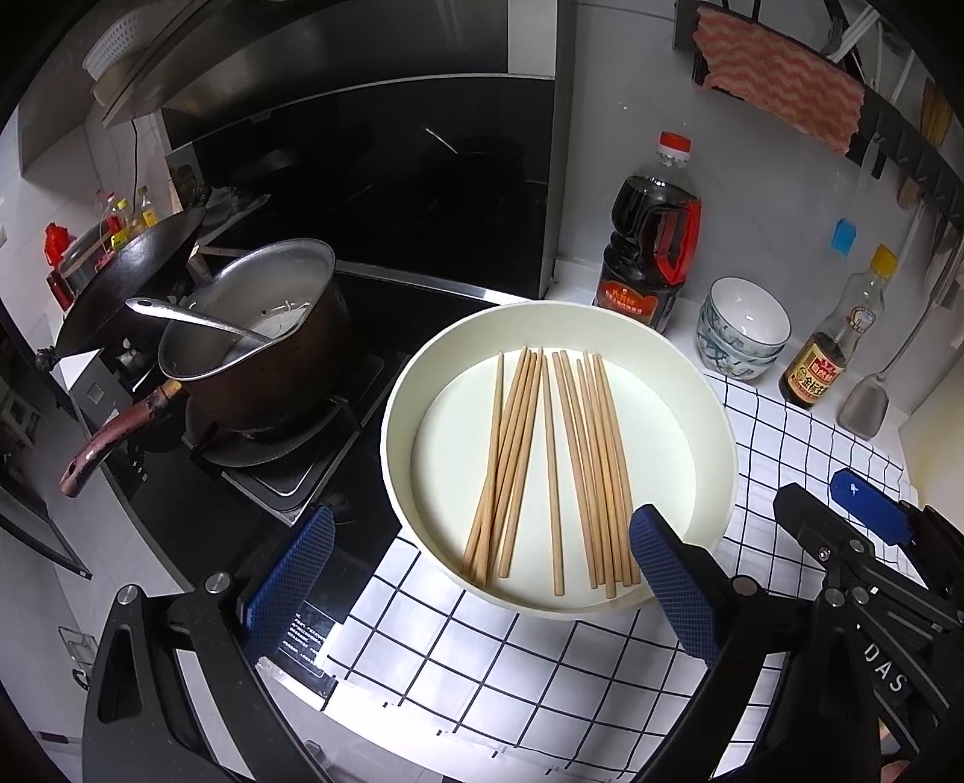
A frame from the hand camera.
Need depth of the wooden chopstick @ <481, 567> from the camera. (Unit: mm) Approx. 257 millimetres
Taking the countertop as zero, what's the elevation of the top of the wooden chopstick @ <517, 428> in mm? Approx. 22 millimetres
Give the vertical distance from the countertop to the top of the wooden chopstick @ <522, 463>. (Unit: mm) Approx. 22 millimetres
